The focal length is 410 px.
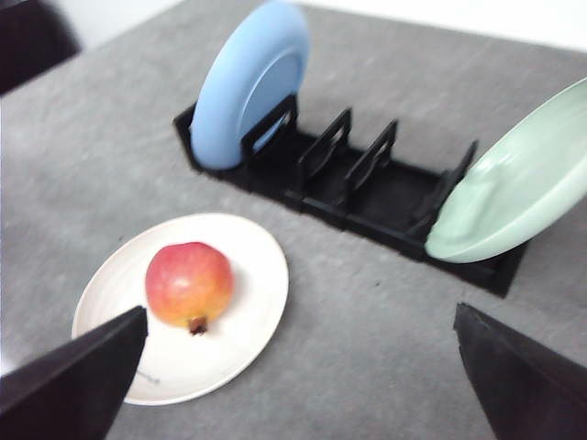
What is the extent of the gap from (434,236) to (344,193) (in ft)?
0.320

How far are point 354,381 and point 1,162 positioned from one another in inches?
23.50

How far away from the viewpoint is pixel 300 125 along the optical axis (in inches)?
23.46

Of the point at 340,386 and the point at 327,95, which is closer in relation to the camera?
the point at 340,386

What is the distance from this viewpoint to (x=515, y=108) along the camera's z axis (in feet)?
1.842

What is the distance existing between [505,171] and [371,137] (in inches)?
7.34

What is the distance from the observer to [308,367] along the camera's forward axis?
1.173 feet

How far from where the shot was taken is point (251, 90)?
0.419 m

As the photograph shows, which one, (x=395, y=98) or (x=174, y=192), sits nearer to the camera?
(x=174, y=192)

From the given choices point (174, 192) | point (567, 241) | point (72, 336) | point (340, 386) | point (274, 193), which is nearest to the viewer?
point (340, 386)

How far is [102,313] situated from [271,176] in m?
0.237

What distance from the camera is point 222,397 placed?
0.349m

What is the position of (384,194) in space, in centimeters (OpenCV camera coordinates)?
(9.6, -2.8, 47.7)

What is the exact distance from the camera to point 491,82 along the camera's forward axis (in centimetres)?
61.0

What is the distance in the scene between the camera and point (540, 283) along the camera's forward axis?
38.4 cm

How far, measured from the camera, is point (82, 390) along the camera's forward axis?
87mm

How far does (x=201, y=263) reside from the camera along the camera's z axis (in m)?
0.359

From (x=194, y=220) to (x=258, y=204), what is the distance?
0.256 ft

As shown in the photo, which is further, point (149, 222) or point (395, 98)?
point (395, 98)

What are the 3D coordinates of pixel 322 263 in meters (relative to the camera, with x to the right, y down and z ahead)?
(0.022, 0.046, 0.430)

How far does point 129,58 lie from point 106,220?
0.440 meters

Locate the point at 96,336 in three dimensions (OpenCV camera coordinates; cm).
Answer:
(-4.9, 2.8, 10.0)

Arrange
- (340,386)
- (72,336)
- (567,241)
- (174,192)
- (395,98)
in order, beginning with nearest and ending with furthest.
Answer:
(340,386), (72,336), (567,241), (174,192), (395,98)
